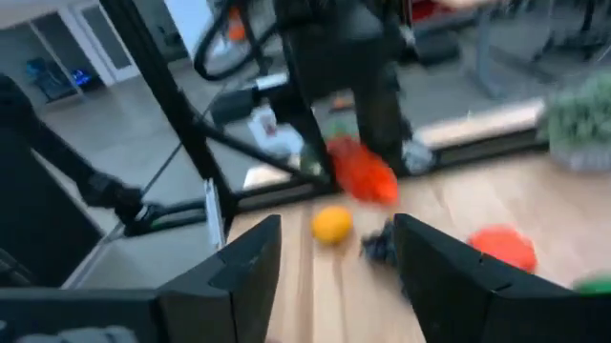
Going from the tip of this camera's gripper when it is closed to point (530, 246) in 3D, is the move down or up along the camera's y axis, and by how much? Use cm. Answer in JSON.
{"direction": "down", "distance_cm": 7.2}

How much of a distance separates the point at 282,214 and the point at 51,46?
6.38 m

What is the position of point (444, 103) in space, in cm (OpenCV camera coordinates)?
(113.3, -57.7, 252.8)

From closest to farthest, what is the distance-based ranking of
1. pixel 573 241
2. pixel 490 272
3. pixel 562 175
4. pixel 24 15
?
1. pixel 490 272
2. pixel 573 241
3. pixel 562 175
4. pixel 24 15

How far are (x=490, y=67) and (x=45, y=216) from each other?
3.63 m

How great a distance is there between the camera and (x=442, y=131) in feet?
2.32

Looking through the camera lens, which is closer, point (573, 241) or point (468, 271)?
point (468, 271)

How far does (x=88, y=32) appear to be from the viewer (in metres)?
5.04

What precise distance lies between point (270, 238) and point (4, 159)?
7.558 ft

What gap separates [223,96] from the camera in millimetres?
223

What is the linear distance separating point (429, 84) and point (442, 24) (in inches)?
57.28

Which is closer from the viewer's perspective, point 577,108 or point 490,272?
point 490,272

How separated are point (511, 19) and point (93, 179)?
4.52m

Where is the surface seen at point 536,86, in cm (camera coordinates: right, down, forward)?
(176.1, -67.1, 234.5)

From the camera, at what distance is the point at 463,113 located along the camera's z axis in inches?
90.76

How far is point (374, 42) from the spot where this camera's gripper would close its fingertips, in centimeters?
10.4

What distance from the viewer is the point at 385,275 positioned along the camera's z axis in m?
0.46

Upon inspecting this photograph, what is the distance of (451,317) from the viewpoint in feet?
0.23

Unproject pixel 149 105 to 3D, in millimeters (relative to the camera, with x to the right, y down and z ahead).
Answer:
(-2531, -1098, 4935)

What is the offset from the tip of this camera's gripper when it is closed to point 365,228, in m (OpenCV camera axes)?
(0.093, 0.079, 0.439)

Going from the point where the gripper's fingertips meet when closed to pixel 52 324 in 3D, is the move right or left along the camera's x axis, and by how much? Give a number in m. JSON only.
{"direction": "left", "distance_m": 0.040}

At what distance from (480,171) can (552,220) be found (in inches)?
5.92

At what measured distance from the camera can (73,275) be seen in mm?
1921

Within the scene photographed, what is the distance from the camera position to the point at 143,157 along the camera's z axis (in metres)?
3.29

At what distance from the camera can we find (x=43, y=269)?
1774 millimetres

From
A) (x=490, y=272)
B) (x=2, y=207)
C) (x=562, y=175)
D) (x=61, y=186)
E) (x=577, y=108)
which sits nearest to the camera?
(x=490, y=272)

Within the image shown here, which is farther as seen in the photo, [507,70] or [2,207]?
[507,70]
